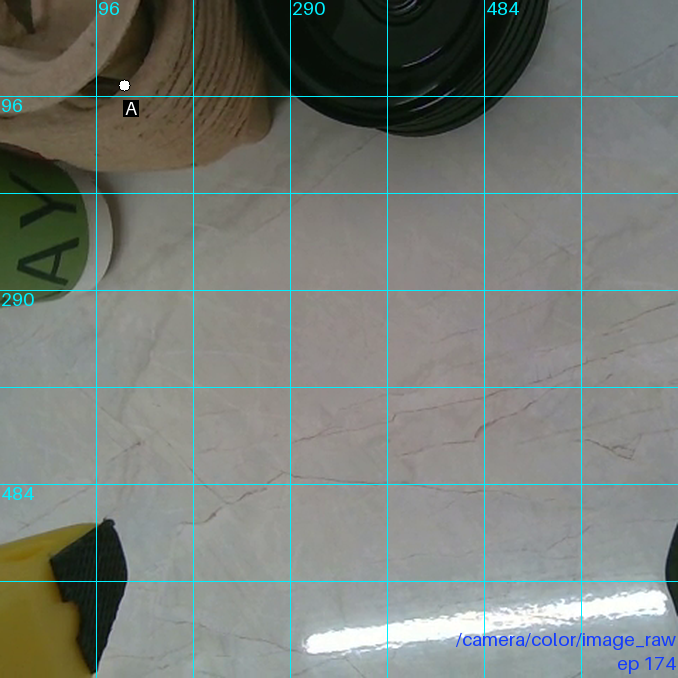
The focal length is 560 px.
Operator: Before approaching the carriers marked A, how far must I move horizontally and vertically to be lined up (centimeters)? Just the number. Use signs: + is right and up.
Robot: [-7.9, 6.8]
